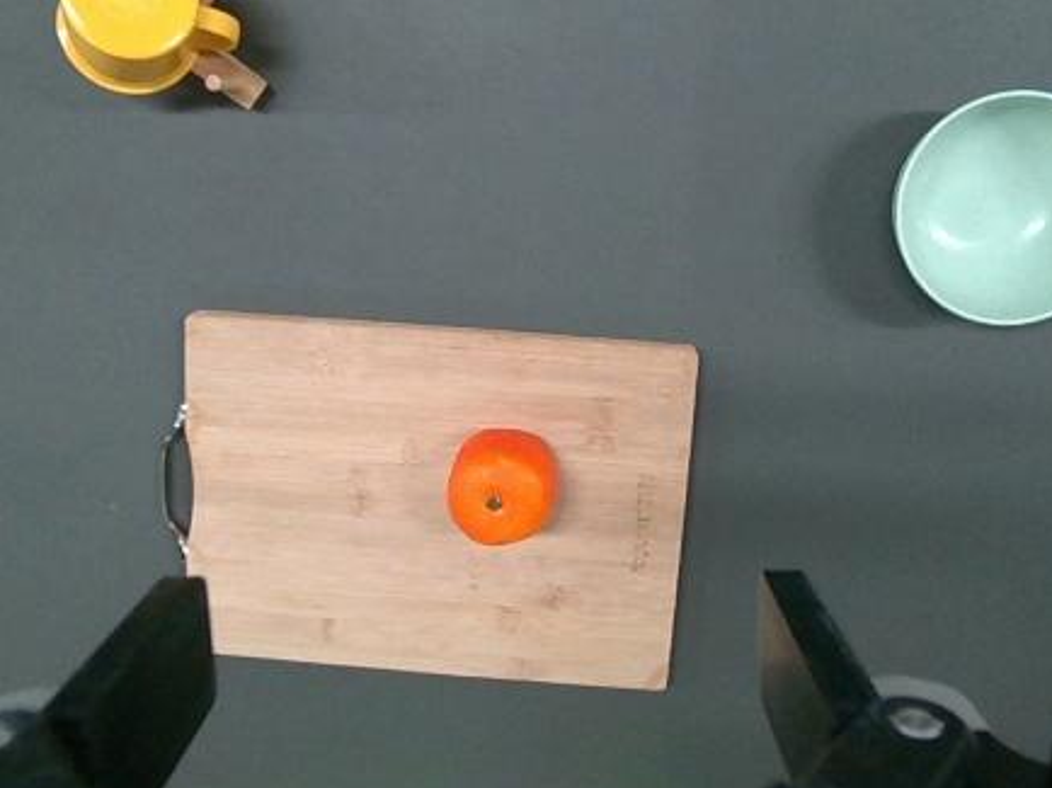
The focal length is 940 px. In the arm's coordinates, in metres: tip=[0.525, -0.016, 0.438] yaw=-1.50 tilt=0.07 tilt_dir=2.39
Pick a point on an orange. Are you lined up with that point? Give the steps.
Orange: pixel (505, 469)
Spot straight below the gripper: (567, 281)
Gap right in the image ≈ -0.037 m
Gap up in the image ≈ -0.102 m
Image right, in the arm's axes = (cos(yaw), sin(yaw)) = (cos(-1.50), sin(-1.50)) = (0.071, -0.997)
Image up, in the arm's axes = (-sin(yaw), cos(yaw)) = (0.997, 0.071)
Move = gap right × image right + gap up × image up = -0.037 × (0.071, -0.997) + (-0.102) × (0.997, 0.071) = (-0.104, 0.030) m
Target = tip + move = (0.525, -0.016) + (-0.104, 0.030) = (0.421, 0.014) m
Length of the move = √((-0.104)² + 0.030²) = 0.108 m
Lined up (within 0.02 m)? 0.108 ≥ 0.02, so no
